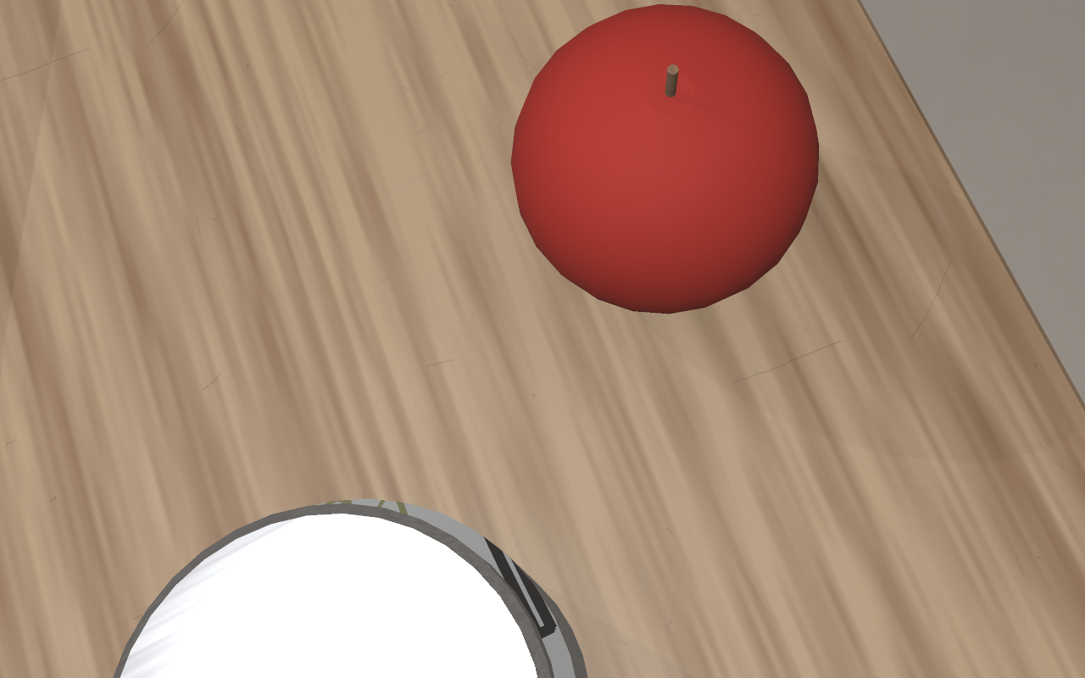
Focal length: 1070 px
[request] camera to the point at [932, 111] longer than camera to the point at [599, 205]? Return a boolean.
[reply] true
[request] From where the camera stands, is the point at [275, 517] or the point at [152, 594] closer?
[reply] the point at [275, 517]
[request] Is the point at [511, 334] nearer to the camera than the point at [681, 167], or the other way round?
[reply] the point at [681, 167]
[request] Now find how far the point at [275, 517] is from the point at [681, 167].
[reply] 12.1cm
